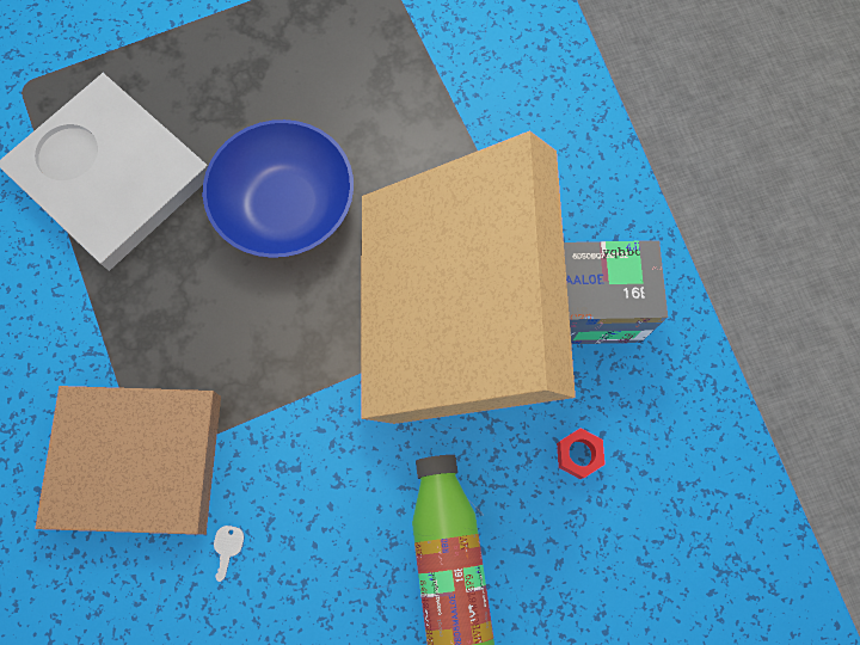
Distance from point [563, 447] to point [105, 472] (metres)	0.338 m
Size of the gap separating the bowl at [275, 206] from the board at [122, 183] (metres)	0.013 m
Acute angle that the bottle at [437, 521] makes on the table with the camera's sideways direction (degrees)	82 deg
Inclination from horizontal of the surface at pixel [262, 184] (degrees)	1 deg
